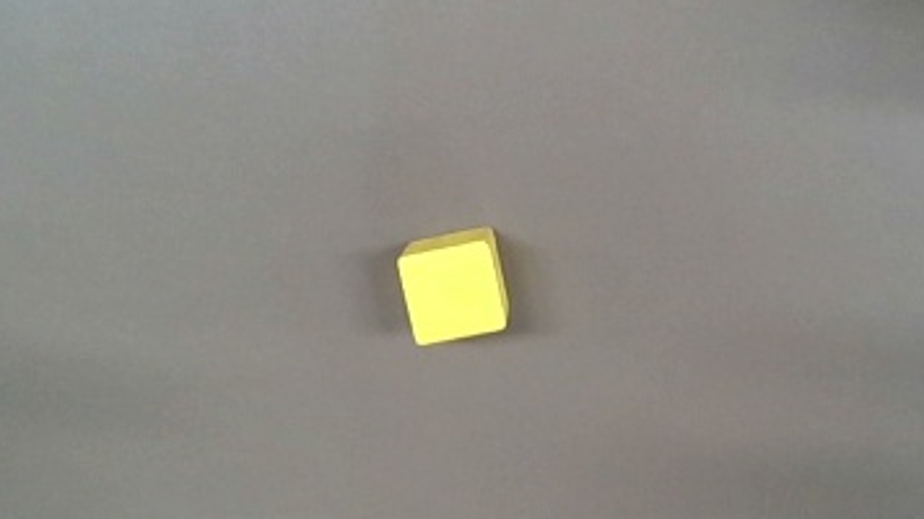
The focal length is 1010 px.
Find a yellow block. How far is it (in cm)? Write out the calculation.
Pixel: (450, 273)
Edge pixels: (443, 237), (464, 337)
Apparent size = sqrt((464 - 443)**2 + (337 - 237)**2) = 102 px
Real size ~ 5.4 cm
Depth = focal length * real size / apparent size = 1010 * 5.4 / 102 = 53.5 cm
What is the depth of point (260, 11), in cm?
54.6
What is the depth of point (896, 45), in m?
0.546
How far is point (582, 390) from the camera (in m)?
0.591
